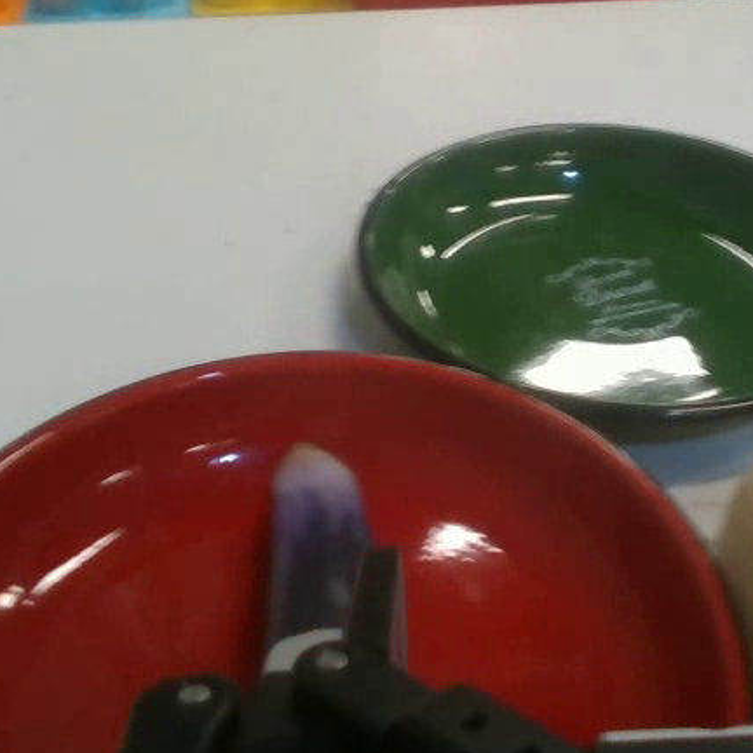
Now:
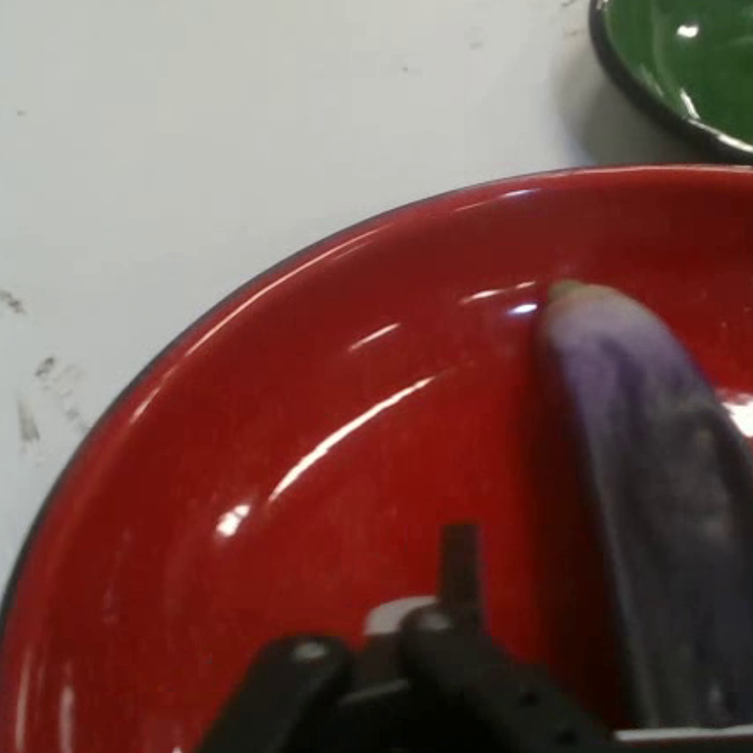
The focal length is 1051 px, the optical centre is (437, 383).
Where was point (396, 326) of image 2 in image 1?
[163, 452]
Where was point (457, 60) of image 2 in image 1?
[272, 241]
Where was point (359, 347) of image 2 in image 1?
[132, 465]
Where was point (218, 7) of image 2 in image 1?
[95, 176]
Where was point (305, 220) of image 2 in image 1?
[125, 360]
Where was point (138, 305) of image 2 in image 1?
out of view
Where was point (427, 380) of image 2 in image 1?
[182, 492]
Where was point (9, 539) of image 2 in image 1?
out of view
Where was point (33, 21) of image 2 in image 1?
out of view
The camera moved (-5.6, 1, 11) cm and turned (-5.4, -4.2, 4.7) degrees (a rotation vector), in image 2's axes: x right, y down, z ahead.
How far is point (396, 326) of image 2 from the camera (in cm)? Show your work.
In image 1: (163, 452)
Lens distortion: small
Without the rotation = (163, 452) rotated by (5.4, 4.2, -4.7) degrees = (247, 371)
Parallax in x = 247 - 396 = -149 px
Pixels from centre = 247 - 437 = -190 px
Depth = (focal length * move right - pixels from centre * move ahead) / parallax = (1051 * (-5.6) - (-190) * 11) / (-149) = (-5885.6 - (-2090)) / (-149) = -3795.6 / (-149) = 25.5 cm
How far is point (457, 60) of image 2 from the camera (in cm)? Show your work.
In image 1: (272, 241)
Lens distortion: small
Without the rotation = (272, 241) rotated by (5.4, 4.2, -4.7) degrees = (333, 151)
Parallax in x = 333 - 457 = -124 px
Pixels from centre = 333 - 437 = -104 px
Depth = (focal length * move right - pixels from centre * move ahead) / parallax = (1051 * (-5.6) - (-104) * 11) / (-124) = (-5885.6 - (-1144)) / (-124) = -4741.6 / (-124) = 38.2 cm
